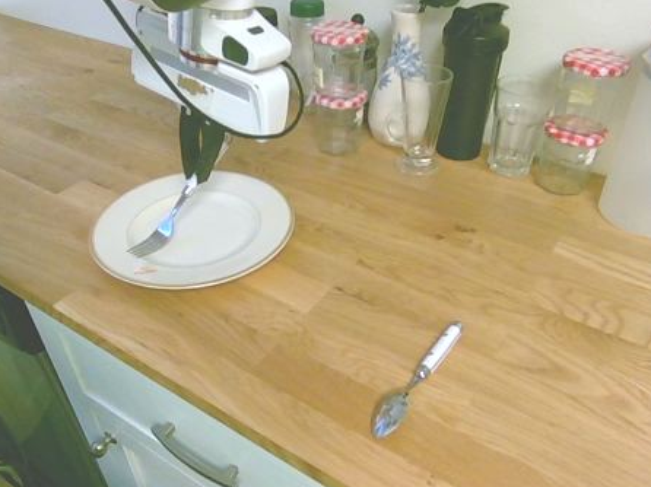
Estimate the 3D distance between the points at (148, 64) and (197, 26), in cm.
11.7
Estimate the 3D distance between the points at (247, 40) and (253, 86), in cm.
4.5
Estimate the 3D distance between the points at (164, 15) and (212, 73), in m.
0.087
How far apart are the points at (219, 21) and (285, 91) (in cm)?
9.4
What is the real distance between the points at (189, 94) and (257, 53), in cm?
12.0
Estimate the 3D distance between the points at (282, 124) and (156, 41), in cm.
16.5
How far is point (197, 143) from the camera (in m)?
0.687
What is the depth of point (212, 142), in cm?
66.9
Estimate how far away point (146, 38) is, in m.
0.636
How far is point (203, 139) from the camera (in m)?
0.669
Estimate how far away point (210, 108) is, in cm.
63.2
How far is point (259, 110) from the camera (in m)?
0.595
